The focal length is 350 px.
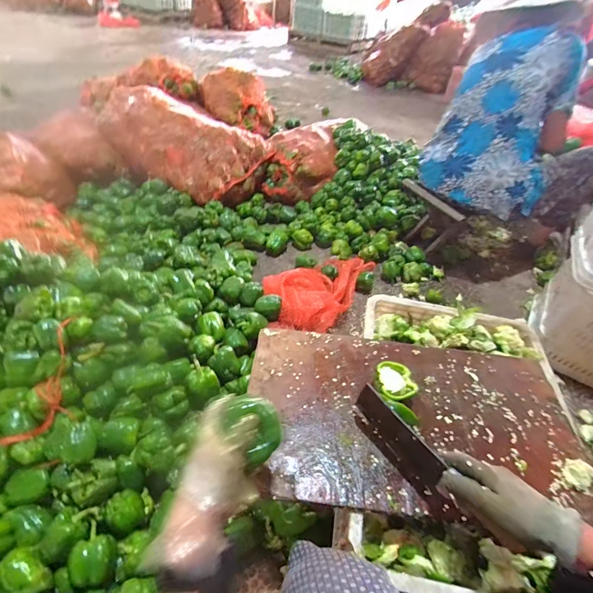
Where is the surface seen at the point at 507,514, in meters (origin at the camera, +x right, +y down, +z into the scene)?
(0.221, 0.229, 0.365)

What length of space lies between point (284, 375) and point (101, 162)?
1485 mm

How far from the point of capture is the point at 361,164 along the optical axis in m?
1.788

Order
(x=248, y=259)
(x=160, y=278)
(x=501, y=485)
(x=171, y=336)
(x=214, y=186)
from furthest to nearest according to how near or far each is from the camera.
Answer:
1. (x=214, y=186)
2. (x=248, y=259)
3. (x=160, y=278)
4. (x=171, y=336)
5. (x=501, y=485)

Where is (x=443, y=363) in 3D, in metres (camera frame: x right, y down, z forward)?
(0.274, 0.125, 0.658)

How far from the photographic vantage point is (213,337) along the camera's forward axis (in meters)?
0.920

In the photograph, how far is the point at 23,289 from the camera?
2.861 feet

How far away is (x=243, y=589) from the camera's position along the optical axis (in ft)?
2.009

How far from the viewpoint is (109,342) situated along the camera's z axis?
2.676 feet

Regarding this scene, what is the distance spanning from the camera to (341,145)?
191.5 centimetres

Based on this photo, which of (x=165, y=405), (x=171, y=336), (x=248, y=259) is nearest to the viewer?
(x=165, y=405)

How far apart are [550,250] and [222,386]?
169.2 cm

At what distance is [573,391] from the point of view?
1.053m

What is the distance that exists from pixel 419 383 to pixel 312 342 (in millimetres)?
203

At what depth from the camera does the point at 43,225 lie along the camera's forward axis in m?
1.059

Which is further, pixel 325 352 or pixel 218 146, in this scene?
pixel 218 146

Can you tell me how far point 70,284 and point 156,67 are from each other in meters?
1.964

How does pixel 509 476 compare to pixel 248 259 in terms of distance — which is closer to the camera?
pixel 509 476

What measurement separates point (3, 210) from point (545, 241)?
2.227 meters

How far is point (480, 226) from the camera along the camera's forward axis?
1835mm

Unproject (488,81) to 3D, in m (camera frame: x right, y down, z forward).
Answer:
(0.646, -0.724, 1.226)

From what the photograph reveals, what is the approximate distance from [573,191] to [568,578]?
1479 mm

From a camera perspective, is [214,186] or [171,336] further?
[214,186]
